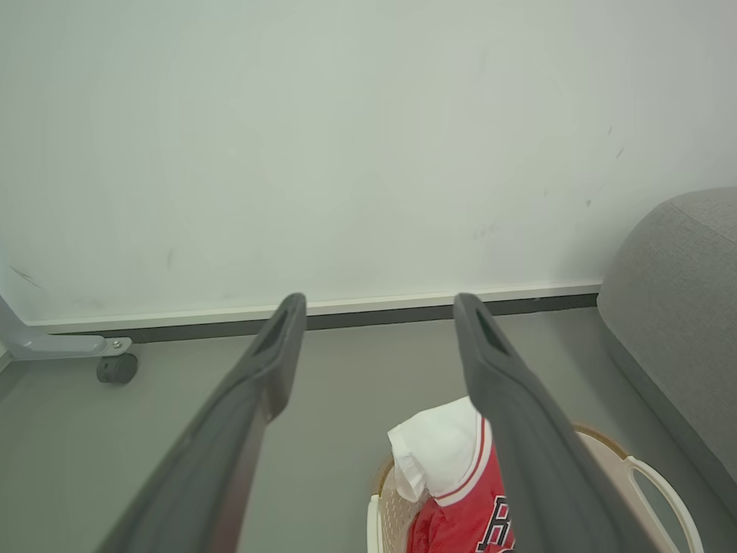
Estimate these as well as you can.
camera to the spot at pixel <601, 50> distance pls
52.9 cm.
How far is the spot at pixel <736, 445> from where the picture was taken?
39.1 cm.
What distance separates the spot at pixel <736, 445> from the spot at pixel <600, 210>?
42.7 cm.
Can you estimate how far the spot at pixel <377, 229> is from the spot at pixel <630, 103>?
45.4 cm.
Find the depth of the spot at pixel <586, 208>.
66.9 cm.
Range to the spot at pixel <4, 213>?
58.3 cm.
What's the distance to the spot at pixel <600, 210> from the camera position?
67.3 cm.
